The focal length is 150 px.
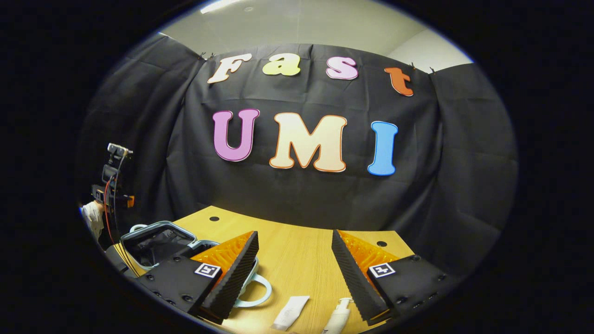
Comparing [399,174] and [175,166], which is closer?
[399,174]

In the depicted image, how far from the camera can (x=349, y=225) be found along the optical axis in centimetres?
76.7

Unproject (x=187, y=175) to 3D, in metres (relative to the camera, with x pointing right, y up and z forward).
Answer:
(-0.764, -0.035, 0.844)

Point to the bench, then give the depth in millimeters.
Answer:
(297, 241), 597 millimeters

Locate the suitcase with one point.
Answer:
(155, 239)

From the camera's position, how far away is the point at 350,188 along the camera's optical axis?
74.6cm

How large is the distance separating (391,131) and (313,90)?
1.697 ft

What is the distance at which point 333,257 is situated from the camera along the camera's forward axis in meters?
0.479

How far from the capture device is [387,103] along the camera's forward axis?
678 mm

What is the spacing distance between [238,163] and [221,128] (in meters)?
0.268

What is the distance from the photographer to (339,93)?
72.4cm

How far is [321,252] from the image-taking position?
513 mm

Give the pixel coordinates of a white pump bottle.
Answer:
(338,316)

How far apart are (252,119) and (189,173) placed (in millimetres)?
614

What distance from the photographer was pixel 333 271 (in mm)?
389

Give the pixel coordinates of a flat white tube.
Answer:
[290,312]

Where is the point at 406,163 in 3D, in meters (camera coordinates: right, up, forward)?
(0.623, 0.052, 0.682)

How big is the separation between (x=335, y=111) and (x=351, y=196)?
527mm

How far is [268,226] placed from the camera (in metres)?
0.717

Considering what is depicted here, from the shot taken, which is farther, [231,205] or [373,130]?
[231,205]
